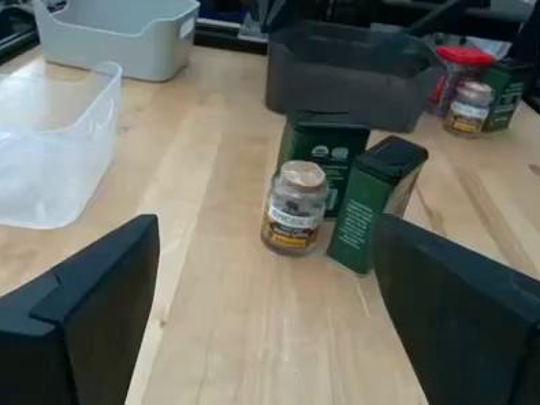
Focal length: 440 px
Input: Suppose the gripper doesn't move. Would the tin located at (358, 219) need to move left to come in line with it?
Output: yes
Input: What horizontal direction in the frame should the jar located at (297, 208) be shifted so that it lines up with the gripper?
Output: left
